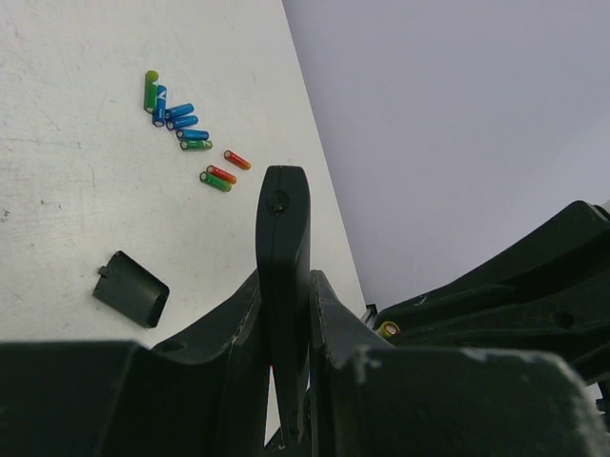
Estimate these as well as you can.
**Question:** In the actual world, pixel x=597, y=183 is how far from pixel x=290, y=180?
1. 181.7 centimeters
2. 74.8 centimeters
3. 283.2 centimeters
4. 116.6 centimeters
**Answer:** 2. 74.8 centimeters

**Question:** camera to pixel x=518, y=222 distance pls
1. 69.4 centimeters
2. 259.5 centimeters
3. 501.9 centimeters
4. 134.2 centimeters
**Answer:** 1. 69.4 centimeters

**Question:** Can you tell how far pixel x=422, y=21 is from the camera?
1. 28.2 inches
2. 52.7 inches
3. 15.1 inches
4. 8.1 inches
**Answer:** 1. 28.2 inches

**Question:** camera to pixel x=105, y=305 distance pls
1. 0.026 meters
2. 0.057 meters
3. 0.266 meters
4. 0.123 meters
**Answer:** 3. 0.266 meters

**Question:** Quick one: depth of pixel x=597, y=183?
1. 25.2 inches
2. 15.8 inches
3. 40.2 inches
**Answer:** 1. 25.2 inches

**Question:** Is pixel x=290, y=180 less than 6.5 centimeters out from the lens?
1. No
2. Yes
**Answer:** 1. No

